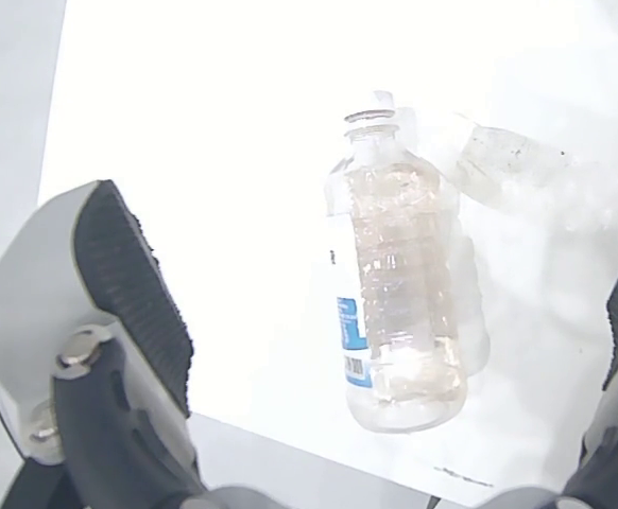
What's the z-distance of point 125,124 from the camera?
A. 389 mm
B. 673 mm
A
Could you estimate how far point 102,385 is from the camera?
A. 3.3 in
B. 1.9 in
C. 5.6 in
A
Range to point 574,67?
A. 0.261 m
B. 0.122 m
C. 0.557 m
A
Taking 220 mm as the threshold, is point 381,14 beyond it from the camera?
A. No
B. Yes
B
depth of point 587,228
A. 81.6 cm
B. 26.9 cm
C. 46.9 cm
B
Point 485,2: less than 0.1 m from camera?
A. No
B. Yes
A
